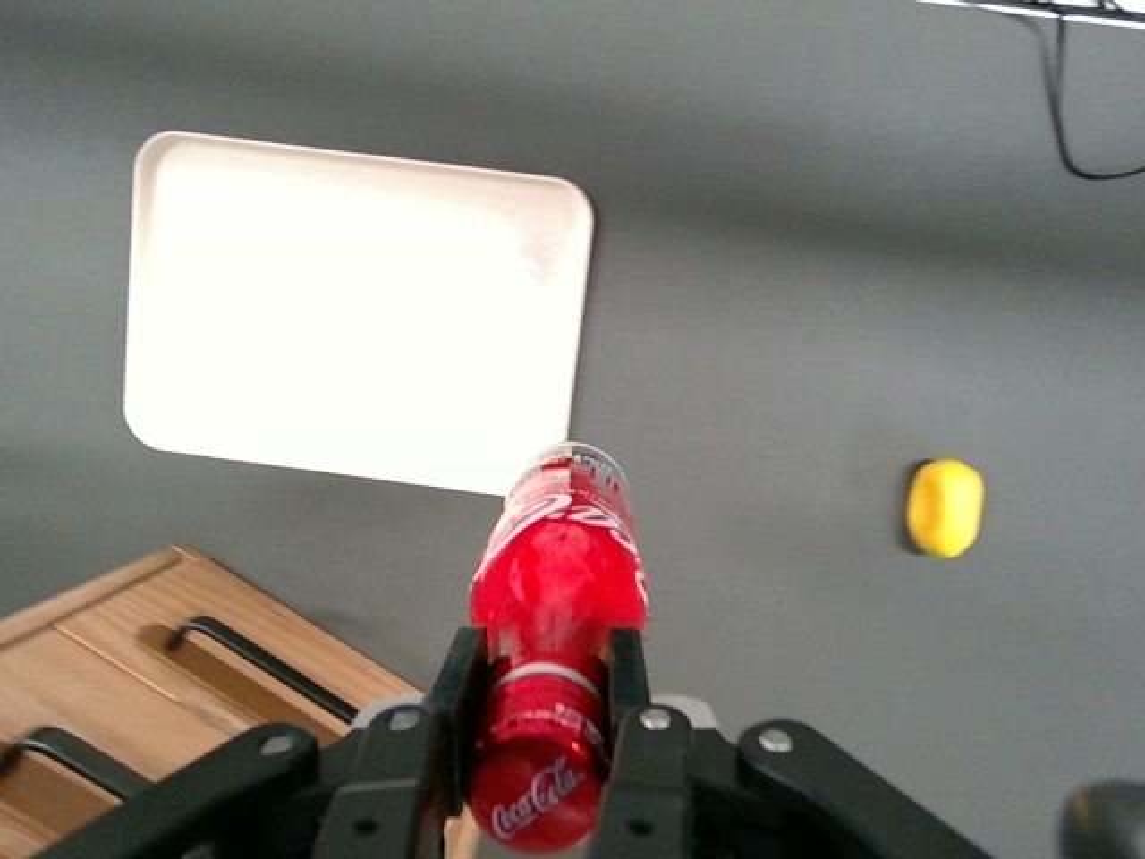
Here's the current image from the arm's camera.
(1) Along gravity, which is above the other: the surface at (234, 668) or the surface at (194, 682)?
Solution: the surface at (194, 682)
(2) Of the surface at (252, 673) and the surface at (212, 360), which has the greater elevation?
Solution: the surface at (252, 673)
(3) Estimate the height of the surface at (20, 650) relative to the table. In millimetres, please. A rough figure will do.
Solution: approximately 193 mm
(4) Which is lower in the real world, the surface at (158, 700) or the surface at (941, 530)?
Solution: the surface at (941, 530)
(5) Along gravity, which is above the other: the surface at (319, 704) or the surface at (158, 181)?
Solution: the surface at (319, 704)
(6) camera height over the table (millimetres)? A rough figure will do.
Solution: approximately 585 mm
